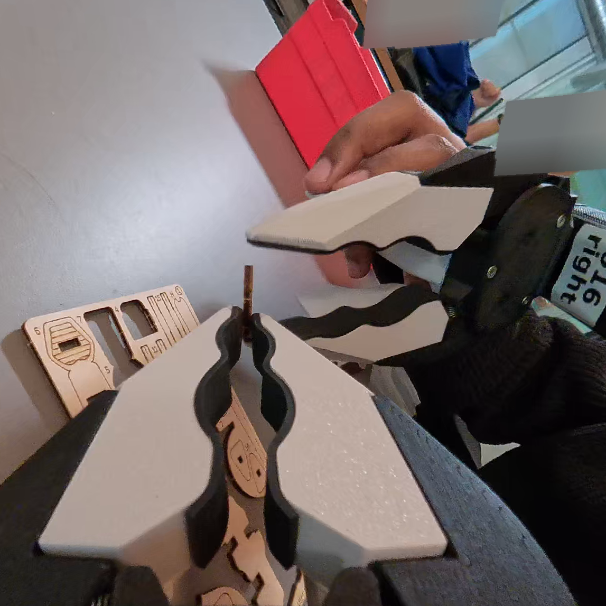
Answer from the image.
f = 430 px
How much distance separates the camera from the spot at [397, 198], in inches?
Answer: Its depth is about 6.3 in.
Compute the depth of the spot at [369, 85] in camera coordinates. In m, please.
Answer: 0.474 m or so.
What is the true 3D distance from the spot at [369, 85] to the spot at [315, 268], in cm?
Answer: I'd say 20.3 cm.
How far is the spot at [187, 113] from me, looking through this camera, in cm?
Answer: That's 31.5 cm.
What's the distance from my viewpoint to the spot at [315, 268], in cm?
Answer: Around 41.1 cm.
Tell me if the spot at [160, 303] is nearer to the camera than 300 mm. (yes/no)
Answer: Yes.
